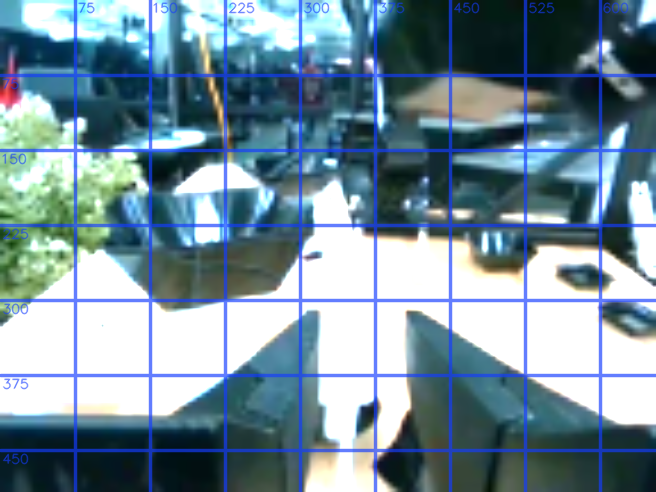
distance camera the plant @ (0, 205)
Approximately 25.9 cm.

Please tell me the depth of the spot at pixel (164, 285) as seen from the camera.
Approximately 18.2 cm.

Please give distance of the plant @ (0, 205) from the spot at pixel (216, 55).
Approximately 318.3 cm.

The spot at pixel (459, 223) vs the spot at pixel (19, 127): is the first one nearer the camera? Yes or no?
No.

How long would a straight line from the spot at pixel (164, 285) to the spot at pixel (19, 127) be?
Approximately 20.7 cm.

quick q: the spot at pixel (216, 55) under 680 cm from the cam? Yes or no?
Yes.

